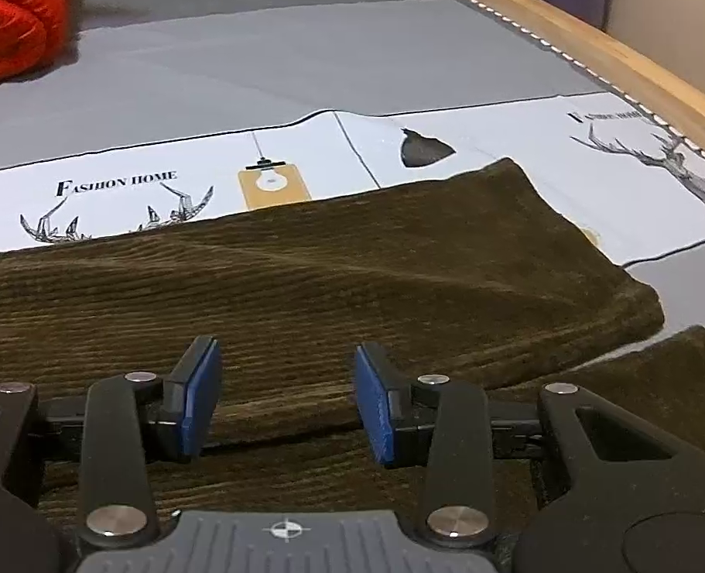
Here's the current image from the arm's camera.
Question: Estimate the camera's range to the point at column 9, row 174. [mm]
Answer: 537

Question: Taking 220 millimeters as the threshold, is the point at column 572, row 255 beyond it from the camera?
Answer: Yes

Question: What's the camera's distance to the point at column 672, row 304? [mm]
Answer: 429

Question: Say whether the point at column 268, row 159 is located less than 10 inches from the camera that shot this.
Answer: No

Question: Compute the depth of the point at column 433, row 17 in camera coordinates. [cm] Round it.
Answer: 97

